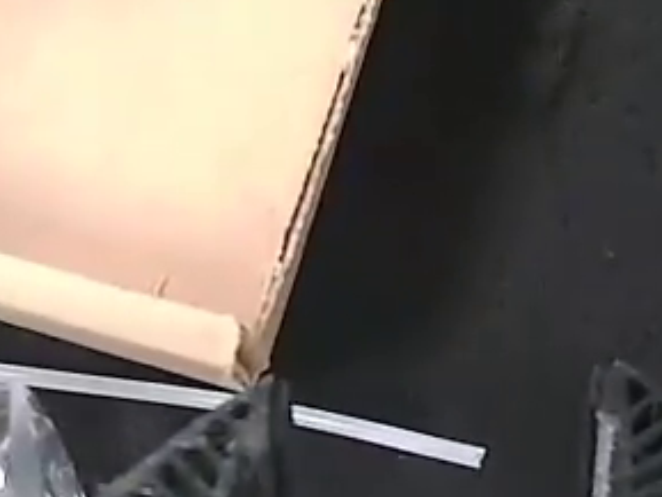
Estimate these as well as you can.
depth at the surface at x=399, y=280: 18.9 cm
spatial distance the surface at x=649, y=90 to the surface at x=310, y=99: 6.5 cm
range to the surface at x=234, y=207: 18.8 cm
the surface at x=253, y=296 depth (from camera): 18.5 cm
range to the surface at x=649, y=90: 19.7 cm
